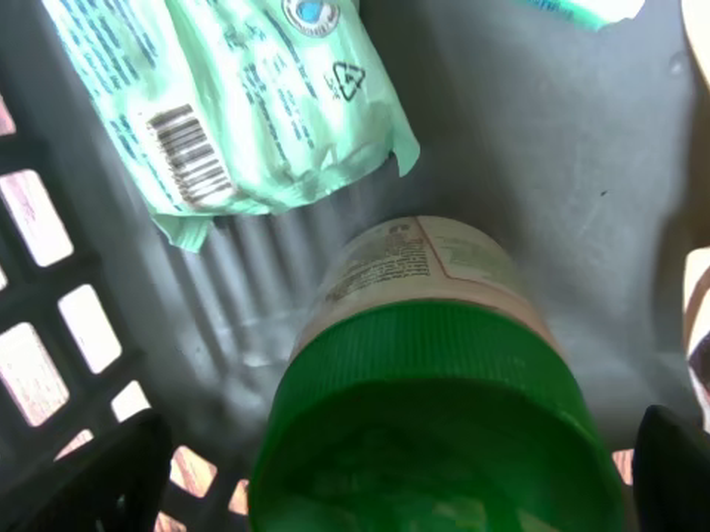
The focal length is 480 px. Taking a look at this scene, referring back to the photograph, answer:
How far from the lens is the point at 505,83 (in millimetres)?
132

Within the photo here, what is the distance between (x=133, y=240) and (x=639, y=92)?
0.16 m

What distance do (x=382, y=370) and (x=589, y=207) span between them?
0.10 m

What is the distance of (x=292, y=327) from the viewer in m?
0.17

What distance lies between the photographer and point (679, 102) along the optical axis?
12.8cm

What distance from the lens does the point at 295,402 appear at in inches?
3.16

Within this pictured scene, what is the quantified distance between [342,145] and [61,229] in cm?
8.6

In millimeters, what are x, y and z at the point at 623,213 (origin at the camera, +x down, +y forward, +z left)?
(-16, 141, -82)

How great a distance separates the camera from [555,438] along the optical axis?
2.80 inches

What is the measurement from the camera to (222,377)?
7.05 inches

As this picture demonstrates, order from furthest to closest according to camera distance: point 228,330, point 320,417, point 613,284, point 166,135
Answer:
point 228,330, point 613,284, point 166,135, point 320,417

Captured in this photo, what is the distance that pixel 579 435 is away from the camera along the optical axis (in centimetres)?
7.1

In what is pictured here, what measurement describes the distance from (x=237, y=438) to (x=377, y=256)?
0.346 feet

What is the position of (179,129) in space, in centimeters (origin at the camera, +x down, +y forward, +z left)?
(-3.5, 12.5, 4.4)

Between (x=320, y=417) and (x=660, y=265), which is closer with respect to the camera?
(x=320, y=417)

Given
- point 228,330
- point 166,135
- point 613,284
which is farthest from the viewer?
point 228,330

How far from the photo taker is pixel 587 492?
0.07 metres

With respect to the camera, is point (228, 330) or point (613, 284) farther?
point (228, 330)

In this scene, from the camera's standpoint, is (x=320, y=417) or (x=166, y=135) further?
(x=166, y=135)

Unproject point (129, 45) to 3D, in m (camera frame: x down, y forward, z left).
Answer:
(-0.053, 0.118, 0.054)

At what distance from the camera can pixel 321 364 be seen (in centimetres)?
8.4

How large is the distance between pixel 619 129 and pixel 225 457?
170 millimetres

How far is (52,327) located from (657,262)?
0.18 metres
